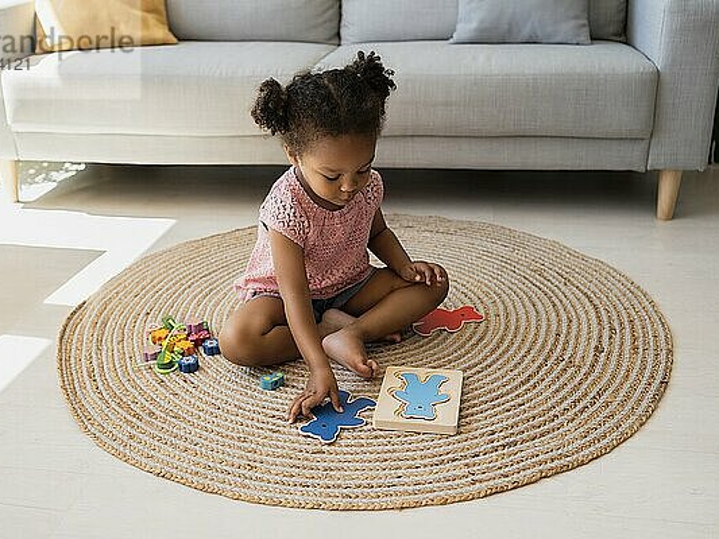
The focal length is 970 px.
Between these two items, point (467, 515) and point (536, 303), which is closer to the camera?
point (467, 515)

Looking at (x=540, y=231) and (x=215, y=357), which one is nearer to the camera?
(x=215, y=357)

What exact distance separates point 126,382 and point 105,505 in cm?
38

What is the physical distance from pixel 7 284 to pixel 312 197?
90cm

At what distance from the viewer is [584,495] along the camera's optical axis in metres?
1.48

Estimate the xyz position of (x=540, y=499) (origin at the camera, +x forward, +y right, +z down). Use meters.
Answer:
(1.47, 0.27, 0.35)

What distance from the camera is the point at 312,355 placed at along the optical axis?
1.70 meters

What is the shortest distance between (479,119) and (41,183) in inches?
55.9

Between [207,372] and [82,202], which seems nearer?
[207,372]

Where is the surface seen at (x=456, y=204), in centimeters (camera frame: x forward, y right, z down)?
(280, 28, -19)

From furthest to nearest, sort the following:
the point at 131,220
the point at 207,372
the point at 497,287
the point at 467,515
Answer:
1. the point at 131,220
2. the point at 497,287
3. the point at 207,372
4. the point at 467,515

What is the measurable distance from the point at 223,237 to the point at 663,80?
1.21 m

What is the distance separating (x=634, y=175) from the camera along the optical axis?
305 centimetres

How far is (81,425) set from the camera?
1675 millimetres

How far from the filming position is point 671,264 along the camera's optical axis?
2320 millimetres

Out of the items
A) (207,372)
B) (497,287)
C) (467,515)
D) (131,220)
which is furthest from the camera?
(131,220)

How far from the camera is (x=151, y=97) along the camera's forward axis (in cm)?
265

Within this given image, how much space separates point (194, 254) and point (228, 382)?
2.28ft

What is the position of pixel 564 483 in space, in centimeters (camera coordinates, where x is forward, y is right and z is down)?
(151, 32, 33)

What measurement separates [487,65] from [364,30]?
1.99 feet

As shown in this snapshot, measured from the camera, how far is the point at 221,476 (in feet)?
5.03

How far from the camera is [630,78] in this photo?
250 cm

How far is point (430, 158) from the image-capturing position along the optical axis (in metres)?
2.65
